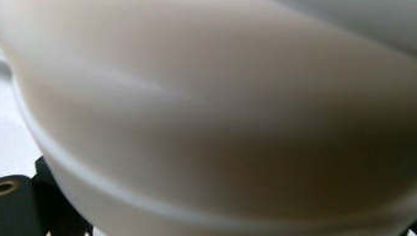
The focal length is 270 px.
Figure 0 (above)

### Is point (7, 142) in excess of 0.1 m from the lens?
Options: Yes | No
Yes

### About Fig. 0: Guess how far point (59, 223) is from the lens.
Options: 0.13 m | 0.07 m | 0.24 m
0.07 m

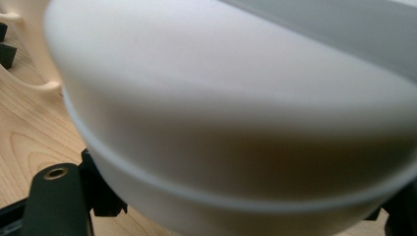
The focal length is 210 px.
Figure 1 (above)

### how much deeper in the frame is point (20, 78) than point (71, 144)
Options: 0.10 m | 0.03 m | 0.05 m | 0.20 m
0.05 m

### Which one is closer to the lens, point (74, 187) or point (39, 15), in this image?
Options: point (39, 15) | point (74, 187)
point (74, 187)

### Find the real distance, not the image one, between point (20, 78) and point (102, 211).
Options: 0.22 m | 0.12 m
0.22 m

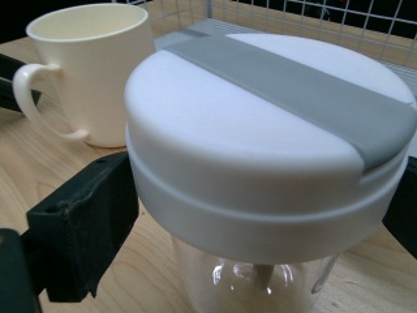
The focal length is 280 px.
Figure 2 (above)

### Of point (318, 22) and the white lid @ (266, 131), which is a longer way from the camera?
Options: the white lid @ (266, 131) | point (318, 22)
point (318, 22)

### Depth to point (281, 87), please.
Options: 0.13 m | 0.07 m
0.07 m

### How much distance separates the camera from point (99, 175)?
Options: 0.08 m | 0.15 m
0.08 m

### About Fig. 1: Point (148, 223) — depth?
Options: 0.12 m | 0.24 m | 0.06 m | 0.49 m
0.12 m

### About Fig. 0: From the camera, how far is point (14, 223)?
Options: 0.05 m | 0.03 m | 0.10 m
0.05 m

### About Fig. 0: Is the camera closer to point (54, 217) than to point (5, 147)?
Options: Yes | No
Yes

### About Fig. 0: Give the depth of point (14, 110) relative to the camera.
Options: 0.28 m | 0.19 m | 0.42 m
0.19 m

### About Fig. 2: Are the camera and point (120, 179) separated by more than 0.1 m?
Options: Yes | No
No

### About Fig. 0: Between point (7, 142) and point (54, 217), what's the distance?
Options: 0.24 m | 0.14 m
0.14 m

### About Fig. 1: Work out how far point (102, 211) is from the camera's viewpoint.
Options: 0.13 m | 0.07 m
0.07 m

